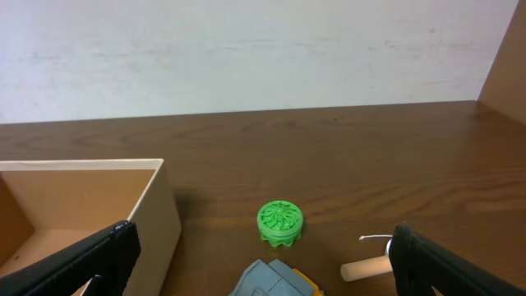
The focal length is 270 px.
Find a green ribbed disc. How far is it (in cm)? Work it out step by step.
Location: (280, 216)
Opposite edges: (258, 223), (302, 223)
Size in pixels = 302 - 258 = 44 px
Physical size ≈ 4.7 cm
Distance from the camera = focal length · physical size / size in pixels = 270 · 4.7 / 44 = 28.8 cm
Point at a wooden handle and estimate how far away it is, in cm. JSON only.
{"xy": [370, 267], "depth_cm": 25.2}
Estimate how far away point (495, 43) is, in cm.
56.9
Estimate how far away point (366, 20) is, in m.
0.53
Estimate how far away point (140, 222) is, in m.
0.22
